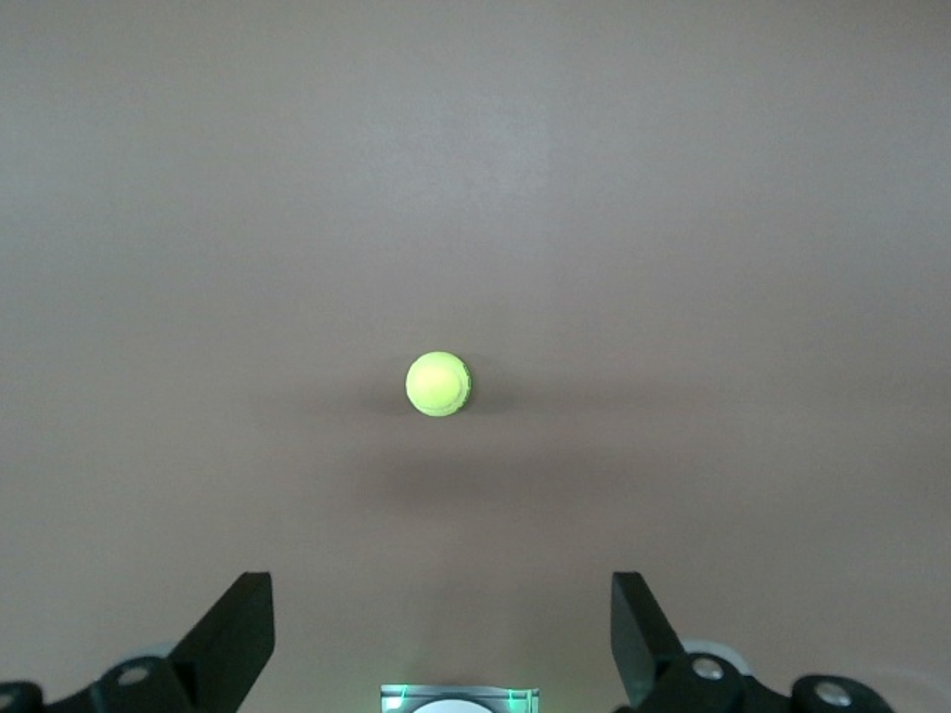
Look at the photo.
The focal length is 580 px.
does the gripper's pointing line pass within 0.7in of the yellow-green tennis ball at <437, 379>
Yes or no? no
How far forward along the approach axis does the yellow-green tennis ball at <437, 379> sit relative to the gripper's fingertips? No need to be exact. Close to 16in.
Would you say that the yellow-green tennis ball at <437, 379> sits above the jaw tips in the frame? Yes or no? Yes.
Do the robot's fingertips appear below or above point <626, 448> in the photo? In the photo, the robot's fingertips are below point <626, 448>.
